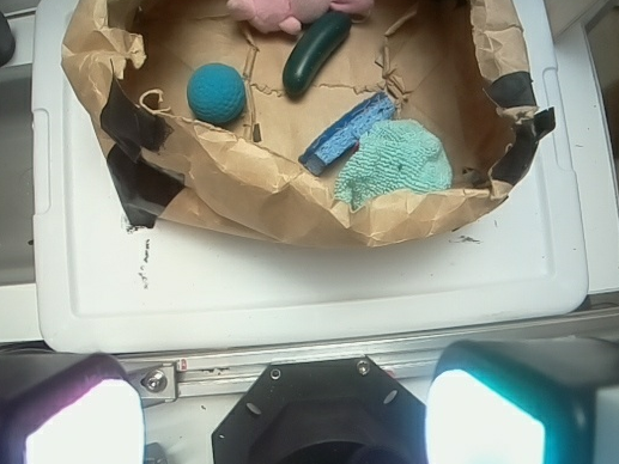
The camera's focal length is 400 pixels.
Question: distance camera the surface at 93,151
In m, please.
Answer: 0.278m.

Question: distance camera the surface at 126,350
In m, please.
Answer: 0.269m.

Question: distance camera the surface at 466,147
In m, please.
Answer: 0.284m.

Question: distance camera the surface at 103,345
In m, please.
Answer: 0.267m.

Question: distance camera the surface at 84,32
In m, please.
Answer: 0.184m.

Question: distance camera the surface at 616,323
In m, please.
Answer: 0.304m.

